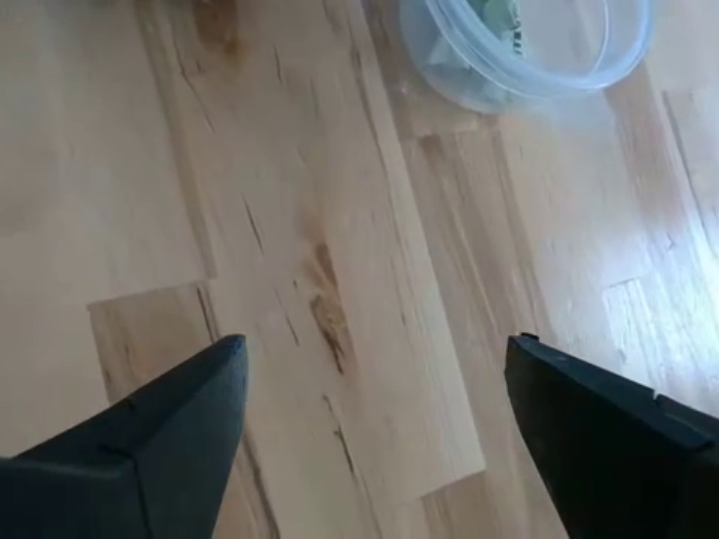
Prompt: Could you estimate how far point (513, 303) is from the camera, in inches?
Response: About 8.6 inches.

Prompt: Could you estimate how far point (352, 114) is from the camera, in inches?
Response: About 8.0 inches.

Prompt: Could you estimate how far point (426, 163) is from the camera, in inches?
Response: About 8.4 inches.

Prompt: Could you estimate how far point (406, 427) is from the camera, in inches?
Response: About 7.5 inches.

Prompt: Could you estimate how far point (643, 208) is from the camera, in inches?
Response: About 10.3 inches.

